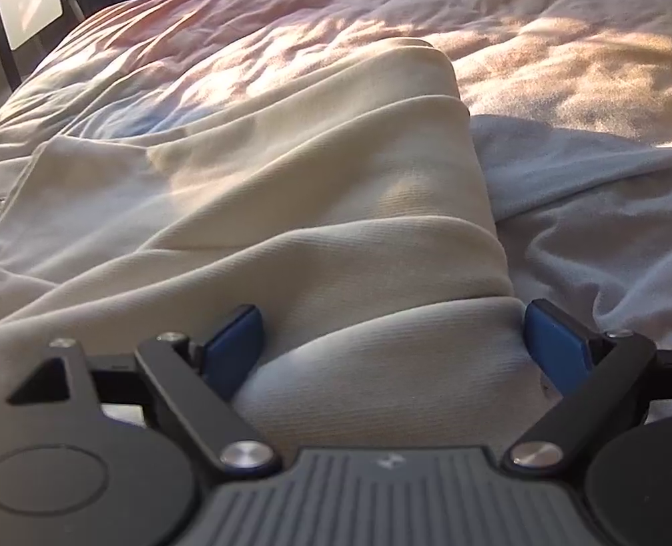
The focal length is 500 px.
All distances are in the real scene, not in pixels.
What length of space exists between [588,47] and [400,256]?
303mm

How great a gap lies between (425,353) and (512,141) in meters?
0.188

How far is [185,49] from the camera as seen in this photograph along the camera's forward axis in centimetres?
48.3

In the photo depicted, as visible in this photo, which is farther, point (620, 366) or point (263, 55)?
point (263, 55)

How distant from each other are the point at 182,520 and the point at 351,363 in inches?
2.98

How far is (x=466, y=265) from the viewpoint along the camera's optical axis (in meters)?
0.137

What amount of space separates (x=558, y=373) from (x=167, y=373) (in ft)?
0.280

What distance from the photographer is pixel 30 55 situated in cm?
128.5

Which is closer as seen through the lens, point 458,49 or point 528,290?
point 528,290

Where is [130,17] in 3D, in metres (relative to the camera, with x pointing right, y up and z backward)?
(-0.290, 0.330, -0.569)

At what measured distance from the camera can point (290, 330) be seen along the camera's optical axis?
0.464ft

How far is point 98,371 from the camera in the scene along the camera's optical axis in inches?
3.55

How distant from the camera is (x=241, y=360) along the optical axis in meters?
0.126

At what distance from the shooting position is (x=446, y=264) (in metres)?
0.137

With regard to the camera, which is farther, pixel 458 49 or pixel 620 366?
pixel 458 49

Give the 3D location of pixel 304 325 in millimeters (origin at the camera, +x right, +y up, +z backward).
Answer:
(-9, -15, -141)

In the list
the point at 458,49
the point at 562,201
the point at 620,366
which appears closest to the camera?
the point at 620,366

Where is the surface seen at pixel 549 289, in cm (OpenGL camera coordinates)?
(9.1, -0.9, -20.0)

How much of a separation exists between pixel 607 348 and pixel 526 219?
0.142 m

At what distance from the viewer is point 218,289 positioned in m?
0.146

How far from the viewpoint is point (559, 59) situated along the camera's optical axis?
317 millimetres

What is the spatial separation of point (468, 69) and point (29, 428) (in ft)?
1.171

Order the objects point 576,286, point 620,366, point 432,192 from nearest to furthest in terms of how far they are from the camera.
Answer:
point 620,366 → point 432,192 → point 576,286
